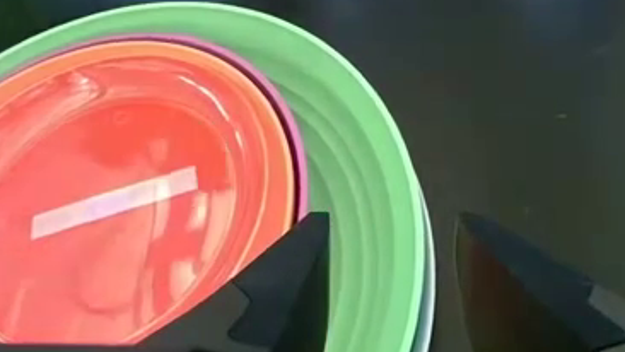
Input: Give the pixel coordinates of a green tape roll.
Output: There isn't a green tape roll in this view.
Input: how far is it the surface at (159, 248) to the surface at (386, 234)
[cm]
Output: Approx. 10.1 cm
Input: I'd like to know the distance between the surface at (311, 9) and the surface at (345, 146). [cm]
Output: Approx. 13.3 cm
